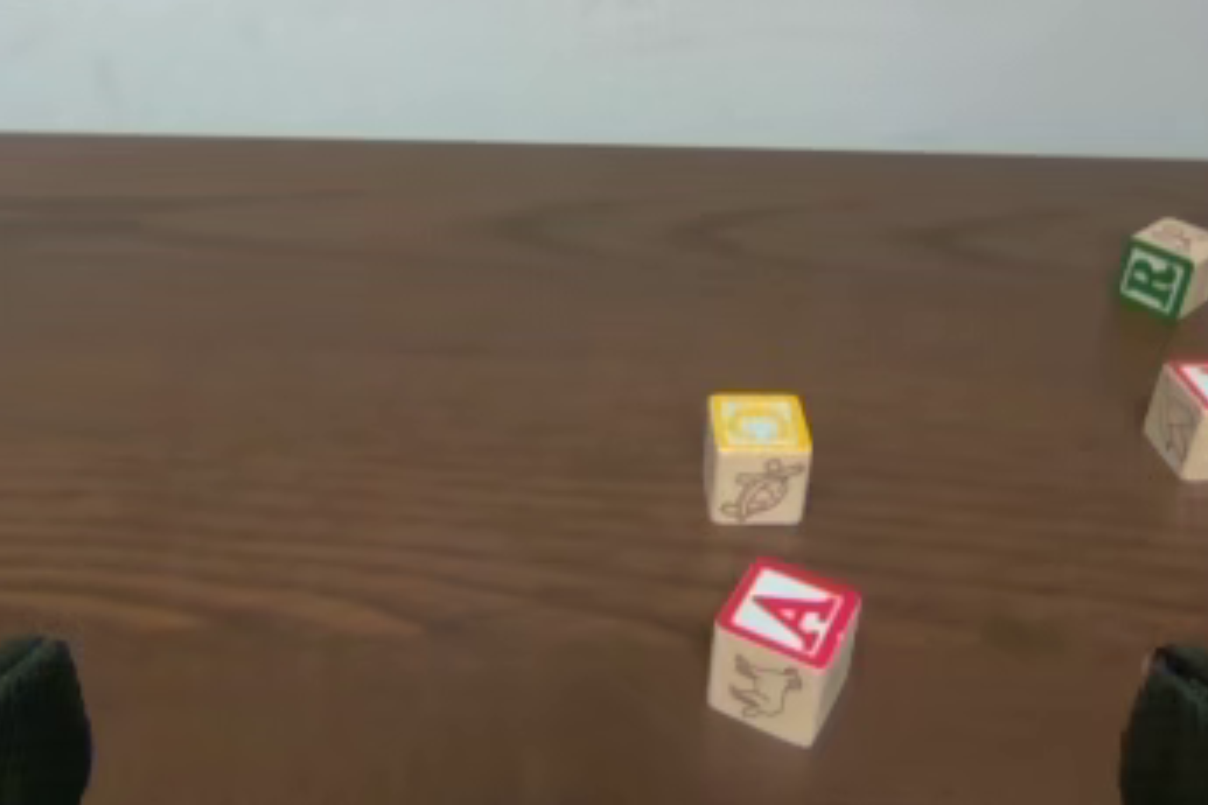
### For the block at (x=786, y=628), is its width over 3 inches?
No

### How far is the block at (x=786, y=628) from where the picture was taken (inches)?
11.3 inches

